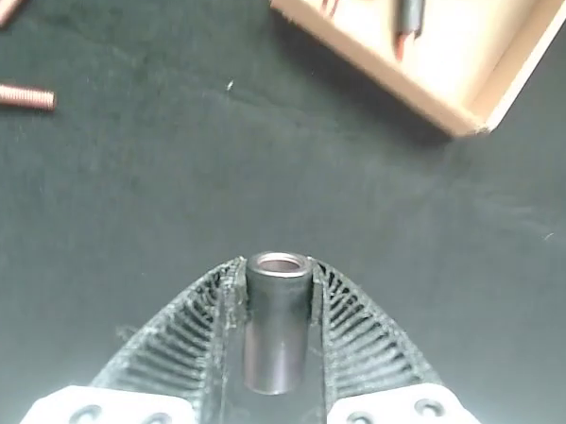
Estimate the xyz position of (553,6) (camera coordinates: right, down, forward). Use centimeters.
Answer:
(16.6, -12.7, 26.1)

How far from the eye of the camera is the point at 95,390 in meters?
0.08

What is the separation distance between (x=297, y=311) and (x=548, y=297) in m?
0.26

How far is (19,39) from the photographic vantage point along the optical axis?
0.930 ft

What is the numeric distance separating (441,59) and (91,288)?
0.28 metres

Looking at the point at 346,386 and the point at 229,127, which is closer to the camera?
the point at 346,386

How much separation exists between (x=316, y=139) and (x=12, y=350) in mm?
241

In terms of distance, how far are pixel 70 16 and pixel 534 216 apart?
0.35m

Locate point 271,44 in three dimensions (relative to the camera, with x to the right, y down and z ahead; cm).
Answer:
(-0.8, -11.6, 29.7)

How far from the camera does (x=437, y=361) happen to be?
299 mm

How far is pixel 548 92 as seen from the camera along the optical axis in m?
0.31

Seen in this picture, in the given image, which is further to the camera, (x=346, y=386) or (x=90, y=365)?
(x=90, y=365)

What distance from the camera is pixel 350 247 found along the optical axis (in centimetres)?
29.6

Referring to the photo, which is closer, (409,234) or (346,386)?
(346,386)

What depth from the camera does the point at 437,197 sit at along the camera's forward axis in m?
0.30

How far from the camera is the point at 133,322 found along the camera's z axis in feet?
0.93

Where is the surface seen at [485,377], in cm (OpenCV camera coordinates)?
(14.1, 11.5, 30.2)

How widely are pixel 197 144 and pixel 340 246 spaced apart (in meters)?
0.12

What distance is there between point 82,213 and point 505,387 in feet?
1.03

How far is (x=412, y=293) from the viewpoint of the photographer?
0.30 m

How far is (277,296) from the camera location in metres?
0.12
